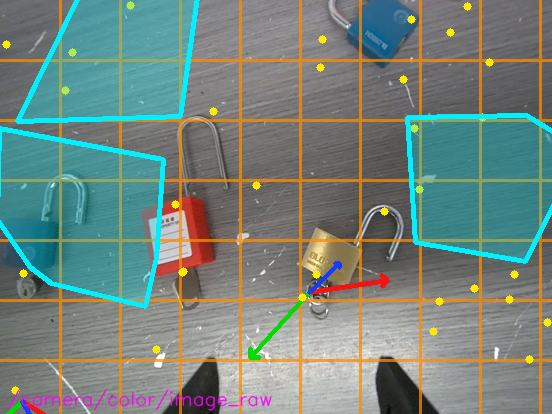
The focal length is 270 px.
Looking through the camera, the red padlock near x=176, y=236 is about 19.3 cm away.
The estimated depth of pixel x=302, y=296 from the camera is 19.2 cm.
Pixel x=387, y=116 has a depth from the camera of 19.1 cm.
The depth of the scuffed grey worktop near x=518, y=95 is 17.4 cm.
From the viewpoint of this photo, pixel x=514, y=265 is 16.4 cm away.
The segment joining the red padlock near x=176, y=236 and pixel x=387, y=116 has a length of 16.7 cm.
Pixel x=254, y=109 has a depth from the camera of 21.3 cm.
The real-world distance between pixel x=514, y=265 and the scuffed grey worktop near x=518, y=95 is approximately 10.8 cm.
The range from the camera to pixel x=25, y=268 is 24.2 cm.
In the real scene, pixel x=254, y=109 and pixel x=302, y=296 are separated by 13.6 cm, point to point.
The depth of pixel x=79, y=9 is 25.4 cm.
